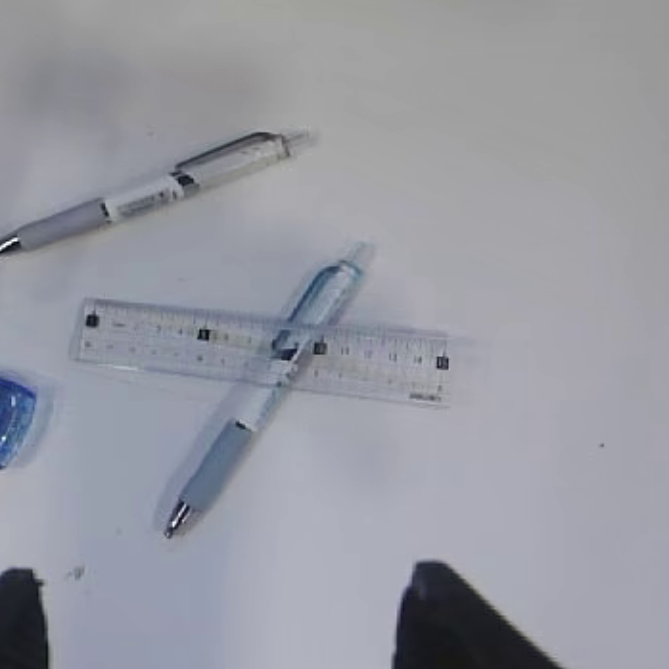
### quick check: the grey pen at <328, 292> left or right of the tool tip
Right

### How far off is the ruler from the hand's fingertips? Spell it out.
Eleven inches

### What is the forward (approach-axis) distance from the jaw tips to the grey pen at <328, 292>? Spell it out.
Eleven inches

